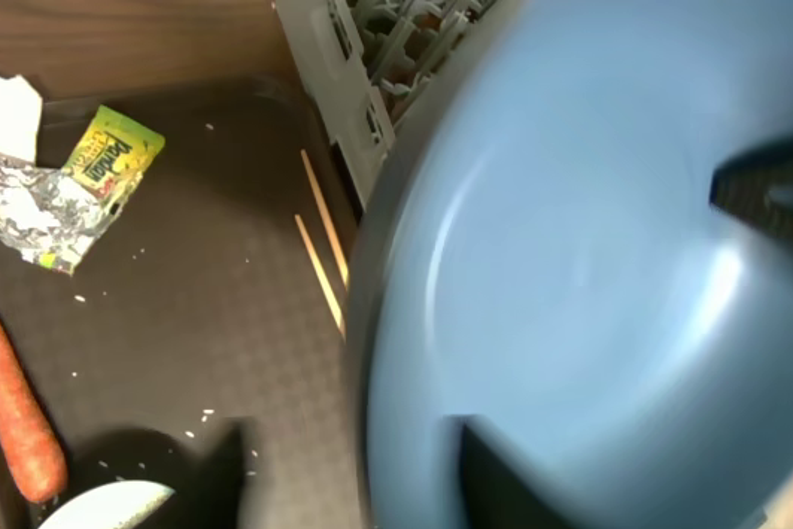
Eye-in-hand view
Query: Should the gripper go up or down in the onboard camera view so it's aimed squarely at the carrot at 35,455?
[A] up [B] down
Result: [B] down
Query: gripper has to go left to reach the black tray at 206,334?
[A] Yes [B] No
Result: [A] Yes
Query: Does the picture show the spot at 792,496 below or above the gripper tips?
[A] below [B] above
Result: [A] below
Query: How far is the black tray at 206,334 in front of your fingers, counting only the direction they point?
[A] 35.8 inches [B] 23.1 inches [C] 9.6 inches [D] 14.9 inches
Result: [C] 9.6 inches
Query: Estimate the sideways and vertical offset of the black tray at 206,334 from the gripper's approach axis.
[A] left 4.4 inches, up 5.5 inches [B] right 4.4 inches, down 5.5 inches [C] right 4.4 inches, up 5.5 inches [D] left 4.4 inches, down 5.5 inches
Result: [D] left 4.4 inches, down 5.5 inches
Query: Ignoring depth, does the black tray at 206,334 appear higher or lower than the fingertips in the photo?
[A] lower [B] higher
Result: [B] higher
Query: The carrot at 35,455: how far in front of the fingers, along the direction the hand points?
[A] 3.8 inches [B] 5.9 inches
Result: [B] 5.9 inches
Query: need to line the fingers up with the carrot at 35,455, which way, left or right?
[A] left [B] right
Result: [A] left
